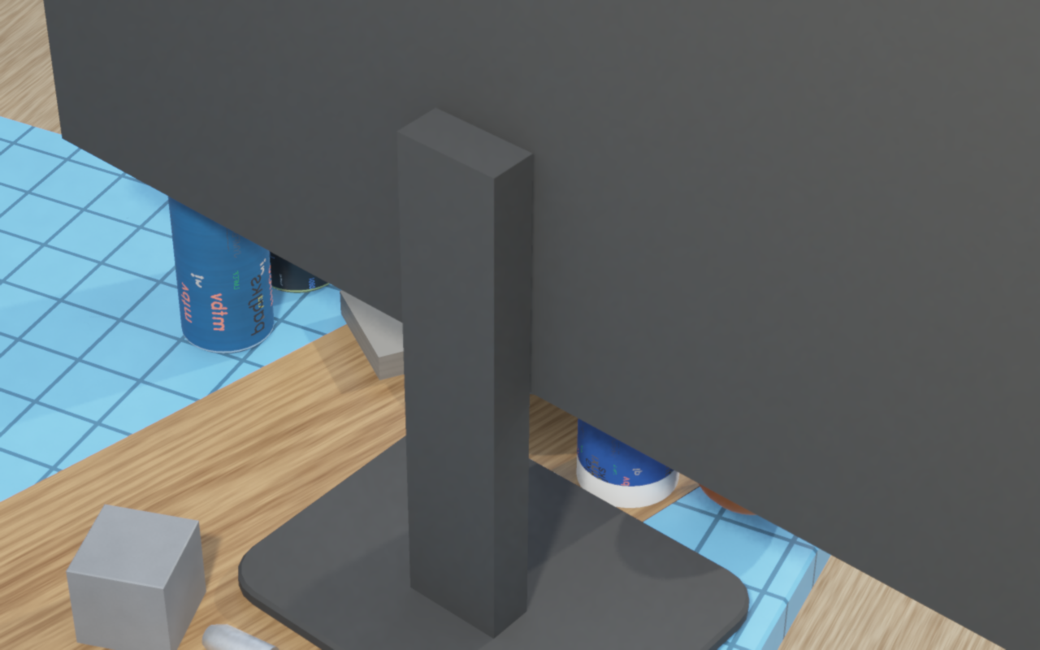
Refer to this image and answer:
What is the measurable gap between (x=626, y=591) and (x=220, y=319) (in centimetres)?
29.7

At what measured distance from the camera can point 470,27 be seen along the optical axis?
0.970 metres

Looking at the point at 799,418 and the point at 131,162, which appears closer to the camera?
the point at 799,418

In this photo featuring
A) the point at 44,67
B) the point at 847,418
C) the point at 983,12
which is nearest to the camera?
the point at 983,12

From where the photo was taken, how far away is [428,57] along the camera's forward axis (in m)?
0.997

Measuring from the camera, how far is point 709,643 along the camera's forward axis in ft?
3.704

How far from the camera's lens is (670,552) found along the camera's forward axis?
3.868 ft

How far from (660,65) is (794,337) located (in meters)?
0.122

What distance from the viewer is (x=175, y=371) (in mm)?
1309

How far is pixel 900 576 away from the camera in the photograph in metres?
0.955

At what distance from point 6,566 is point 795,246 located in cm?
48.6

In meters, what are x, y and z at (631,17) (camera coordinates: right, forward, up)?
(0.044, 0.905, 0.120)

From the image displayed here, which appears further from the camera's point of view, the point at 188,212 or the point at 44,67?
the point at 44,67

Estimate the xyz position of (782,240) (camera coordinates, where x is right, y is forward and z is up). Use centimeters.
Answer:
(10.3, 90.8, 3.3)

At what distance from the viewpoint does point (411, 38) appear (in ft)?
3.277

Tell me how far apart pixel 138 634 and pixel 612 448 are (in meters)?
0.259

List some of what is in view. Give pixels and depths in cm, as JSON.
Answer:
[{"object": "block", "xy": [136, 580], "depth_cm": 110.4}]

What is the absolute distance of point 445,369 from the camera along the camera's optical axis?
105.1 centimetres
